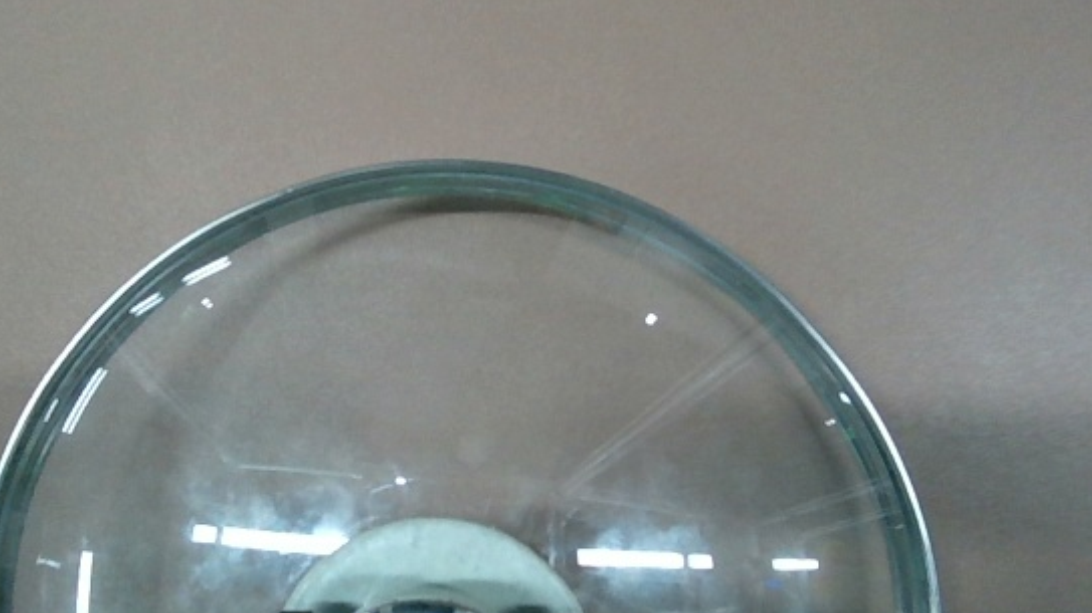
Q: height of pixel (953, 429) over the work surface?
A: 0.0cm
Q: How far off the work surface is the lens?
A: 21.9cm
